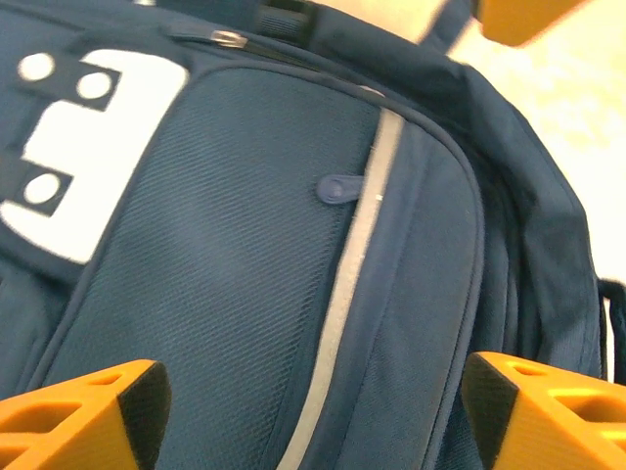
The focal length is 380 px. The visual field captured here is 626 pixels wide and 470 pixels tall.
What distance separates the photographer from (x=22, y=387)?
0.538ft

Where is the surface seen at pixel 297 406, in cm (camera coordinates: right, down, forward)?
(-0.5, 7.1, 15.5)

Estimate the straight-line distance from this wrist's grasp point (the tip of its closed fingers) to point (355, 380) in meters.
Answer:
0.068

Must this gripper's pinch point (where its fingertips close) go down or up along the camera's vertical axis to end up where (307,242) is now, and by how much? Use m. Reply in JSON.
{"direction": "up", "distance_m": 0.030}

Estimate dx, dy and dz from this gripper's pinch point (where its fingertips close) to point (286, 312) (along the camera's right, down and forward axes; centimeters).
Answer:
(-1.1, 0.0, 7.0)

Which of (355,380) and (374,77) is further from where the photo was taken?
(374,77)

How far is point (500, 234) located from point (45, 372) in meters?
0.207

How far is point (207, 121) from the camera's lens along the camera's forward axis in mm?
184

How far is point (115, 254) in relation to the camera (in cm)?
17.1

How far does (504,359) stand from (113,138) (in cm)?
19.2

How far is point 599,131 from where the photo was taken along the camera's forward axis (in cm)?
23.5

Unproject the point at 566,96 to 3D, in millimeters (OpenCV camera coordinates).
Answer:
(167, -88, 244)

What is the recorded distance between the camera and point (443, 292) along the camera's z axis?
15.5cm

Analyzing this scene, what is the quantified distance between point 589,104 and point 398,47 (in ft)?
0.455

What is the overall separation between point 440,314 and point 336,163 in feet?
0.268

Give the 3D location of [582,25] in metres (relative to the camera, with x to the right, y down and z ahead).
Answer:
(0.187, -0.141, 0.258)

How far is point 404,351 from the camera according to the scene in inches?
6.04

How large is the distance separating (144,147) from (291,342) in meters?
0.118

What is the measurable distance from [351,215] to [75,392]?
124 mm

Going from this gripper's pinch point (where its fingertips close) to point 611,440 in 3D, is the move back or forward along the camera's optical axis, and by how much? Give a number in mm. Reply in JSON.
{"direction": "back", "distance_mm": 37}

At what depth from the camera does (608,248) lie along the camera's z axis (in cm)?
21.4

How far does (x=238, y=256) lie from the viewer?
6.81 inches

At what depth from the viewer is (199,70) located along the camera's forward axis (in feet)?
0.633

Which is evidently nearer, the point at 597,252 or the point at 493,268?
the point at 493,268
